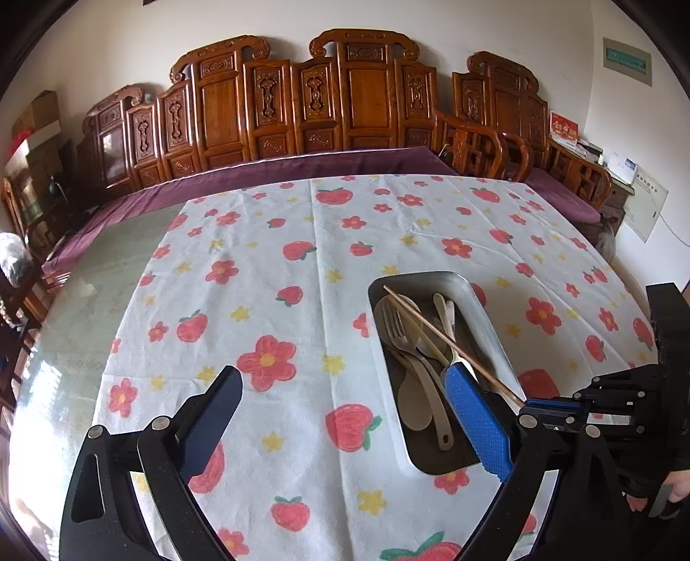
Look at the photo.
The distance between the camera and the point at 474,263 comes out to 15.3 inches.
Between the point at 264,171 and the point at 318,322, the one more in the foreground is the point at 318,322.
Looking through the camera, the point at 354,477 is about 7.7 inches away.
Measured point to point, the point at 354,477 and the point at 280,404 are 4.1 inches apart.
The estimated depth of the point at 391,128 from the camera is 42.4 inches.
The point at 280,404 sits 9.7 inches from the camera.
